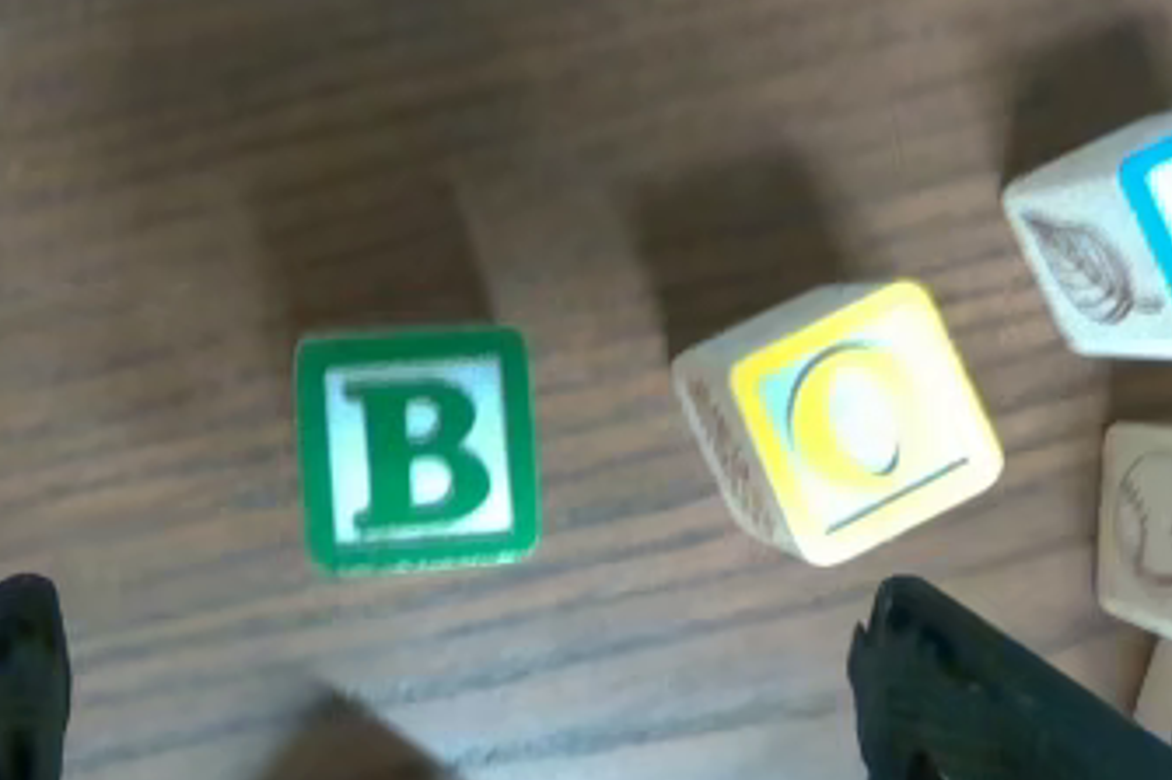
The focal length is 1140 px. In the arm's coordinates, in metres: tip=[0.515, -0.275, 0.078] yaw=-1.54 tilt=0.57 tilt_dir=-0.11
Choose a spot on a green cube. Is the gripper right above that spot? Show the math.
Green cube: pixel (418, 428)
Where the gripper would land: (410, 553)
Offset right in the image ≈ 0.001 m
Offset up in the image ≈ 0.016 m
Image right, in the arm's axes = (cos(yaw), sin(yaw)) = (cos(-1.54), sin(-1.54)) = (0.031, -1.000)
Image up, in the arm's axes = (-sin(yaw), cos(yaw)) = (1.000, 0.031)
Move = offset right × image right + offset up × image up = 0.001 × (0.031, -1.000) + 0.016 × (1.000, 0.031) = (0.016, -0.001) m
Target = tip + move = (0.515, -0.275) + (0.016, -0.001) = (0.531, -0.276) m
Length of the move = √(0.016² + (-0.001)²) = 0.016 m
Lined up (within 0.02 m)? 0.016 < 0.02, so yes
